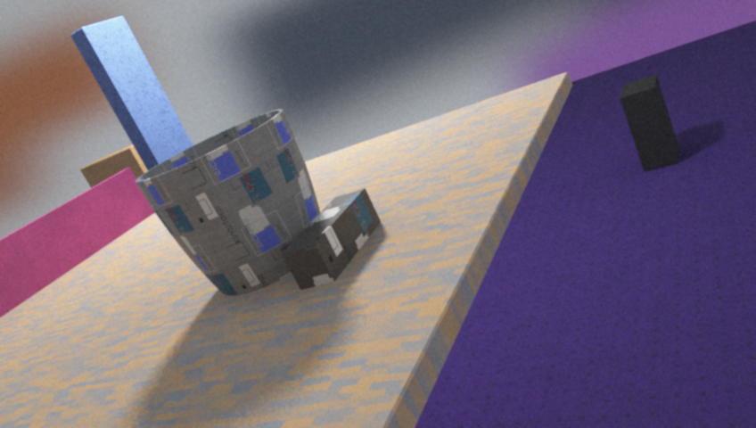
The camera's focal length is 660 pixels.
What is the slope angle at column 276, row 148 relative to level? 87°
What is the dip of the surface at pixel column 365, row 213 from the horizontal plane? 90°
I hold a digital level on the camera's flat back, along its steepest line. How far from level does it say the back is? 73°
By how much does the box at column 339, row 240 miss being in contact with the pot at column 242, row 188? 0.017 m
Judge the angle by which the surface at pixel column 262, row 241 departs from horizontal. 80°
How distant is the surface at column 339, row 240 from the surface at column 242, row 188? 0.133 m
